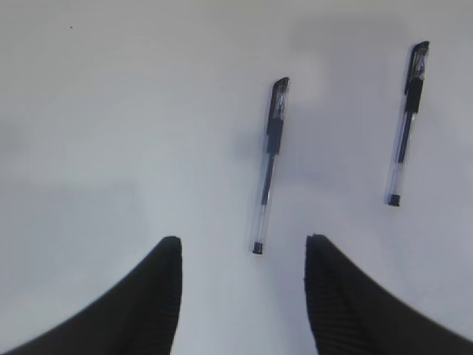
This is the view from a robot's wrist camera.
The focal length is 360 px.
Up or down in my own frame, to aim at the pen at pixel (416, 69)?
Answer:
Up
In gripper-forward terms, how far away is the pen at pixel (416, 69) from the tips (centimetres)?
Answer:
About 23.1 centimetres
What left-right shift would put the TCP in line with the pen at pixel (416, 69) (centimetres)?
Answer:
Right: 15.4 centimetres
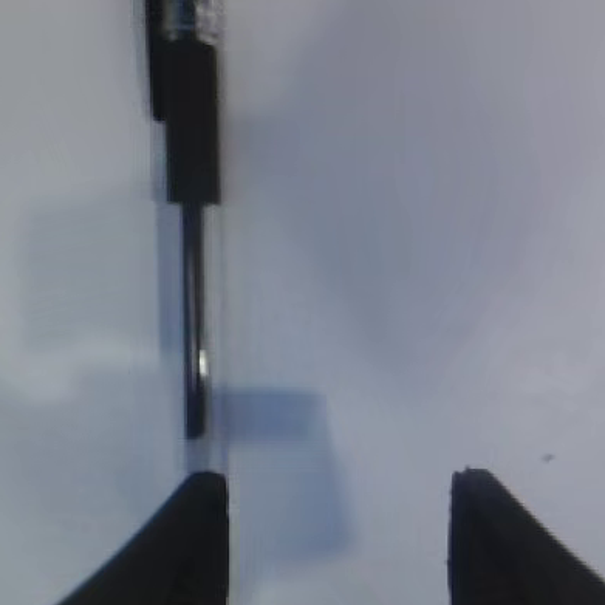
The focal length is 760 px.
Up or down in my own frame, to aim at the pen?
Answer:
Up
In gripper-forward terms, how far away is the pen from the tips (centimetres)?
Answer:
About 5.7 centimetres
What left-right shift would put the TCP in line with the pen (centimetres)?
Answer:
Left: 3.0 centimetres
